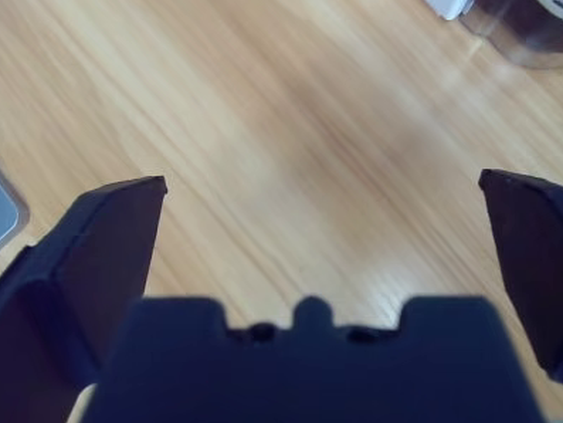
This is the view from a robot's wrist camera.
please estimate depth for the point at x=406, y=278 0.241 meters
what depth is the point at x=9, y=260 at 0.276 meters
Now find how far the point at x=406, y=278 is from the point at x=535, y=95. 0.130 meters
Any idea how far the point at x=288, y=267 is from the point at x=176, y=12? 0.174 meters
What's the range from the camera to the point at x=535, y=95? 0.232 meters
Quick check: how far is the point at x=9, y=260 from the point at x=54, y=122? 0.091 meters
